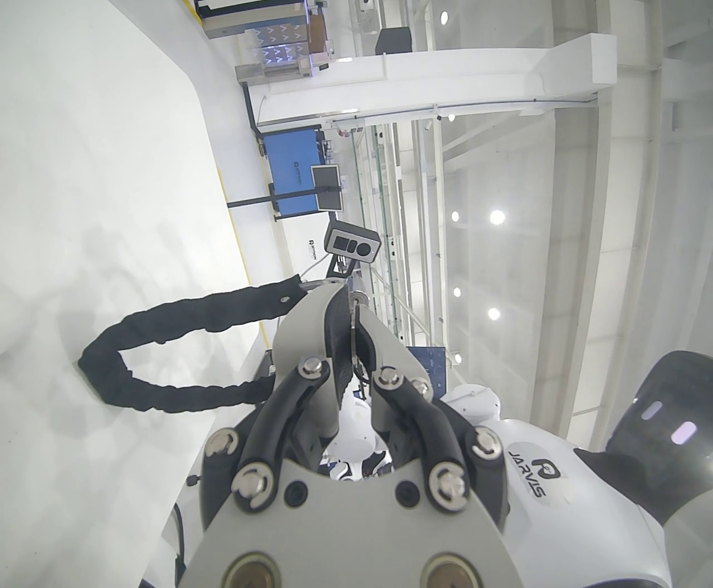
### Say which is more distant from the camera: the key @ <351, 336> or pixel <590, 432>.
Pixel <590, 432>

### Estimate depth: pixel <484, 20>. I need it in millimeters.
Around 3331 mm

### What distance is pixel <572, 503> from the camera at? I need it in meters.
Around 0.291 m

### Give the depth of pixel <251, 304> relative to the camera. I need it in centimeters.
Around 20.9 cm

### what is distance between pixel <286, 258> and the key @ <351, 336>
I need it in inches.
Around 175.5 in

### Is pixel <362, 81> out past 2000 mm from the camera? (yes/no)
Yes

